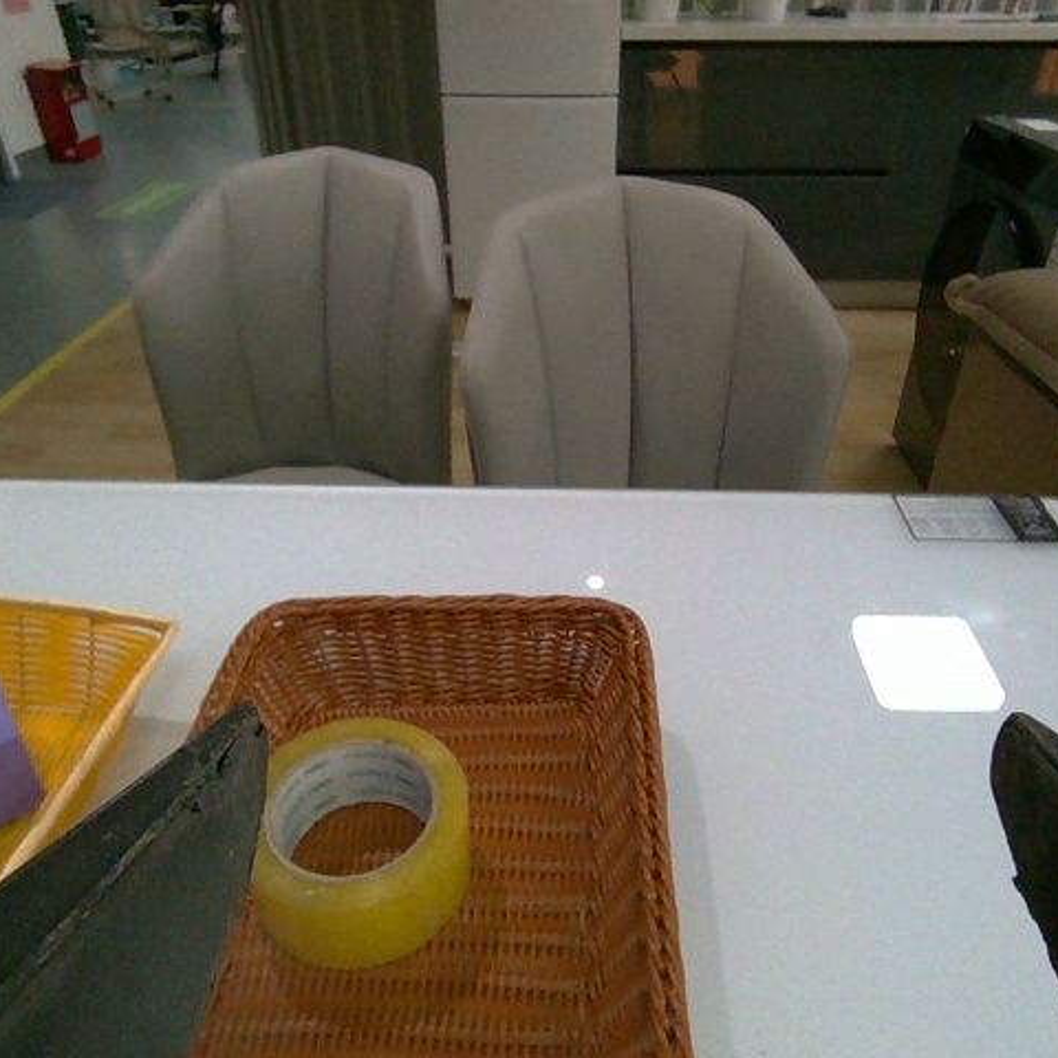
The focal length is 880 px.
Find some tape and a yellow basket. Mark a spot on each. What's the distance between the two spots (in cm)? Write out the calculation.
Tape: pixel (333, 920), depth ≈ 38.7 cm
Yellow basket: pixel (76, 666), depth ≈ 53.8 cm
Difference across the image ≈ 21.8 cm
Depth difference = 53.8 − 38.7 = 15.1 cm
Total distance = √(difference across the image² + depth difference²) = √(21.8² + 15.1²) = 26.5 cm
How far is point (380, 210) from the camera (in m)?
1.100
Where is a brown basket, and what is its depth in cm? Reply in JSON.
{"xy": [554, 959], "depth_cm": 41.8}
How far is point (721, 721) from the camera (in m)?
0.565
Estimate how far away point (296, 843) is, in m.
0.458
